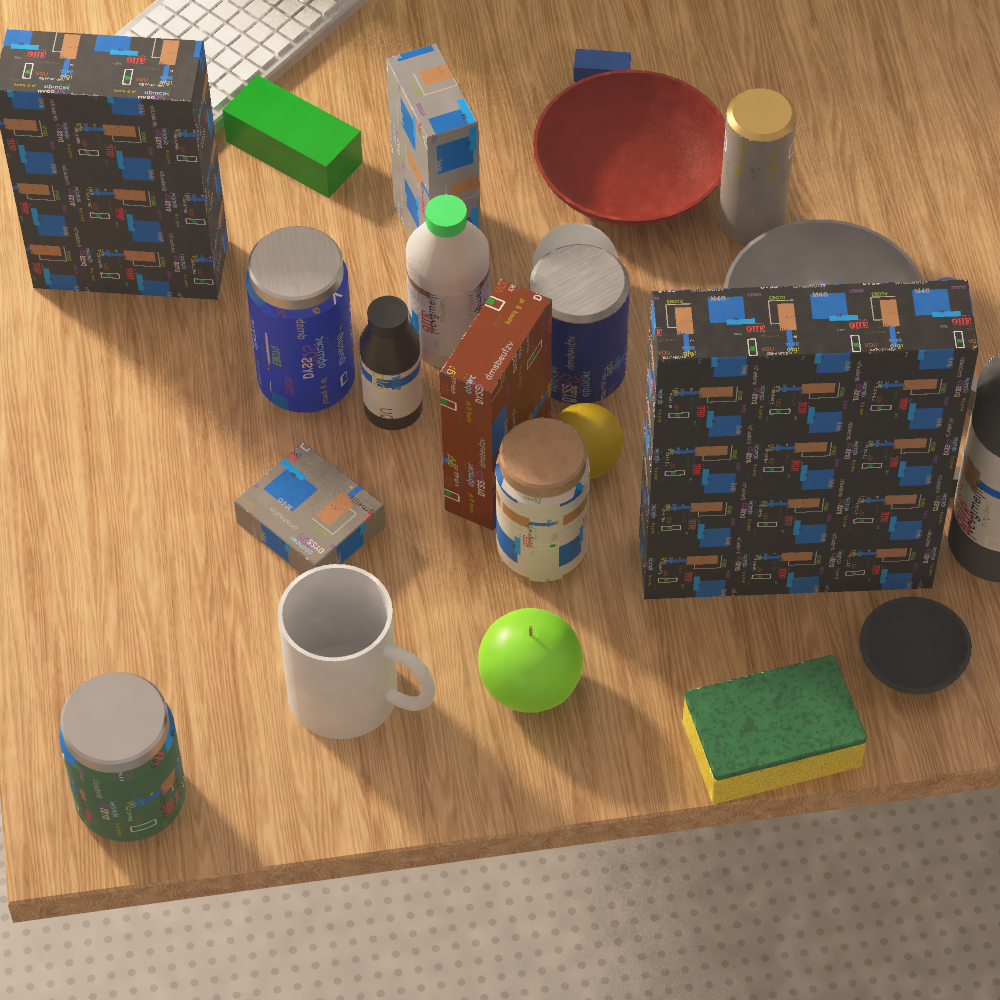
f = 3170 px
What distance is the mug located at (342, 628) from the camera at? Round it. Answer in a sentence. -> The camera is separated from the mug located at (342, 628) by 7 ft.
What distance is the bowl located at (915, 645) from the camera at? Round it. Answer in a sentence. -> The camera is separated from the bowl located at (915, 645) by 7 ft.
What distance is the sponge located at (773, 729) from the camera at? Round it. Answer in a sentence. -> The camera is separated from the sponge located at (773, 729) by 7 ft.
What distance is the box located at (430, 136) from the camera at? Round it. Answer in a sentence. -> The camera is separated from the box located at (430, 136) by 8 ft.
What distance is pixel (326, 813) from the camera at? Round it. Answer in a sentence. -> The camera is separated from pixel (326, 813) by 7 ft.
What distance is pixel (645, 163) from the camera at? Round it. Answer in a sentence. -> The camera is separated from pixel (645, 163) by 8 ft.
